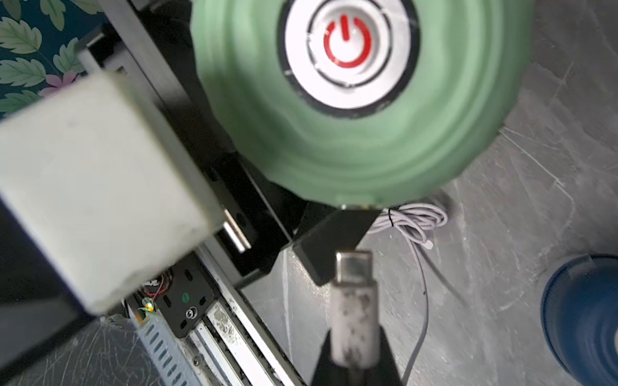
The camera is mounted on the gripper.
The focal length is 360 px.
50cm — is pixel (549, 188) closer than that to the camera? Yes
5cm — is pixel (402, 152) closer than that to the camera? No
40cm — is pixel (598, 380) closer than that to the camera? Yes
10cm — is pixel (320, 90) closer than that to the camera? Yes
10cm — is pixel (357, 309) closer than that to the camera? Yes
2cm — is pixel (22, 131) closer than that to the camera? No
